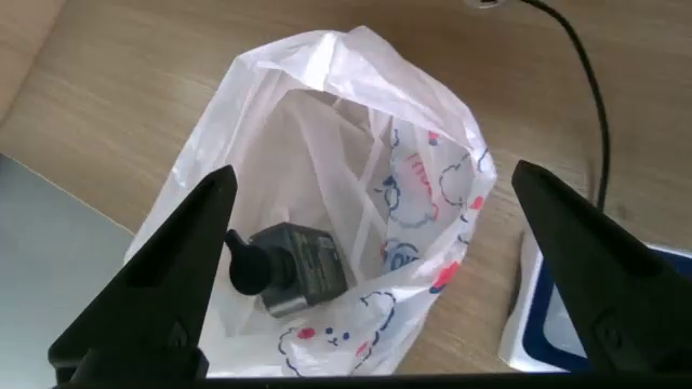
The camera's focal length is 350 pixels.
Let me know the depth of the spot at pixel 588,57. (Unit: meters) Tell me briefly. The depth of the spot at pixel 588,57 is 0.309 meters.
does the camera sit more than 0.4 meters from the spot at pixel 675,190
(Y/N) N
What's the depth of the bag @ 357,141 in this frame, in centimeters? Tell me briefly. Seen from the camera, the bag @ 357,141 lies at a depth of 34.5 centimeters.
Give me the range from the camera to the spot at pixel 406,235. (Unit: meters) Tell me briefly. The estimated depth of the spot at pixel 406,235 from the camera is 0.312 meters.
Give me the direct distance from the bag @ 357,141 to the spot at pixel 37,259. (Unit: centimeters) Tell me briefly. A string stretched from the bag @ 357,141 to the spot at pixel 37,259 would measure 177.0 centimeters.
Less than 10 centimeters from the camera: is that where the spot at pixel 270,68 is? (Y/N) N
